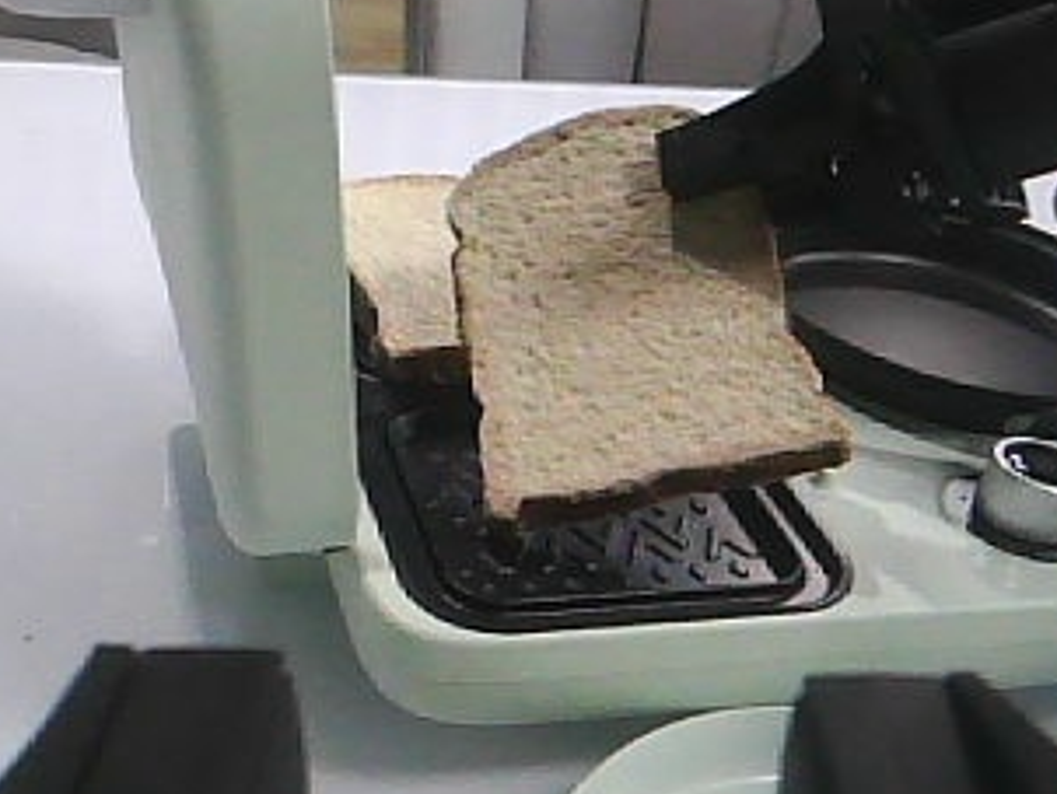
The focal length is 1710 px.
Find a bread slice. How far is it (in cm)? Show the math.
Position in the image: (638, 362)
Edges: (468, 339), (777, 277)
Apparent size = √((777 - 468)² + (339 - 277)²) = 315 px
Physical size ≈ 9.2 cm
Distance from the camera = focal length · physical size / apparent size = 1710 · 9.2 / 315 = 49.9 cm
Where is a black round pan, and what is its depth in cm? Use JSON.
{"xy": [974, 327], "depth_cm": 67.1}
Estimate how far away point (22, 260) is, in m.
0.710
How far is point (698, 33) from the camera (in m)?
1.499
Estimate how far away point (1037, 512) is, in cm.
52.4
